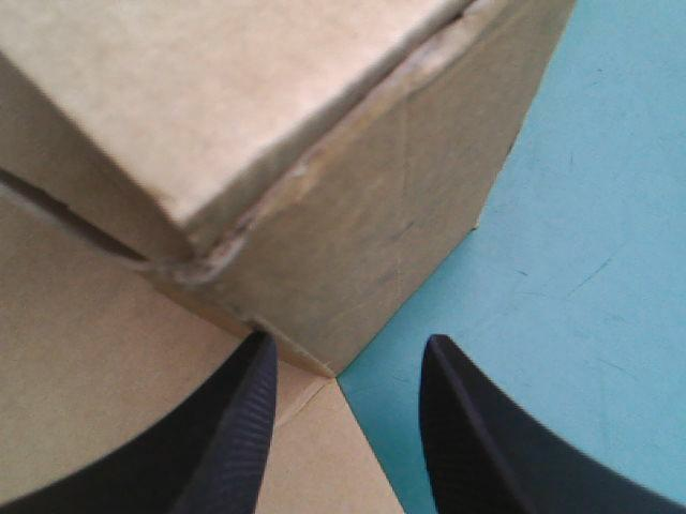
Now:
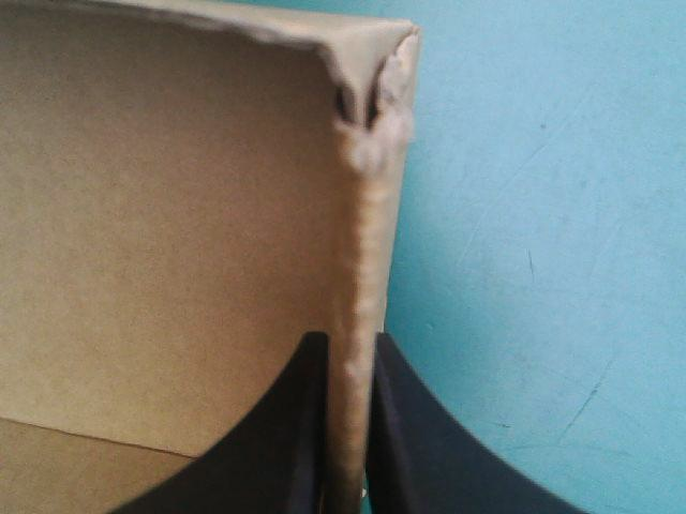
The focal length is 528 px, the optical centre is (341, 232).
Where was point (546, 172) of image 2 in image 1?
[596, 100]
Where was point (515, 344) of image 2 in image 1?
[544, 215]
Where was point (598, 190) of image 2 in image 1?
[634, 121]
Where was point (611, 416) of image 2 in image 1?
[613, 288]
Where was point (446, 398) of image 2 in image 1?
[477, 244]
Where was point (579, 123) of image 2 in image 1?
[627, 74]
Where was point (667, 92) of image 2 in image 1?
out of view
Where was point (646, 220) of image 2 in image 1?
[667, 150]
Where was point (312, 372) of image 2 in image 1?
on the gripper
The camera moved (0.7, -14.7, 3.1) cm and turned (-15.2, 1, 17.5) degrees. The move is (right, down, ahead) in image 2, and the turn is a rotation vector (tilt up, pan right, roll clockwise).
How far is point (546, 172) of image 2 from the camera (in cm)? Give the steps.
Match in image 1: (596, 100)
Lens distortion: small
With the camera's turn undone = (596, 100) rotated by (15.2, -1, -17.5) degrees = (537, -142)
Parallax in y = -142 - 172 = -314 px
Pixels from centre = -142 - 232 = -374 px
Depth = (focal length · move down - pixels from centre · move ahead) / parallax = (528 · (-14.7) - (-374) · 3.1) / (-314) = (-7761.6 - (-1159.4)) / (-314) = -6602.2 / (-314) = 21.0 cm
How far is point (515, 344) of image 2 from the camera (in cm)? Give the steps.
Match in image 1: (544, 215)
Lens distortion: small
With the camera's turn undone = (544, 215) rotated by (15.2, -1, -17.5) degrees = (508, 9)
Parallax in y = 9 - 344 = -335 px
Pixels from centre = 9 - 232 = -223 px
Depth = (focal length · move down - pixels from centre · move ahead) / parallax = (528 · (-14.7) - (-223) · 3.1) / (-335) = (-7761.6 - (-691.3)) / (-335) = -7070.3 / (-335) = 21.1 cm
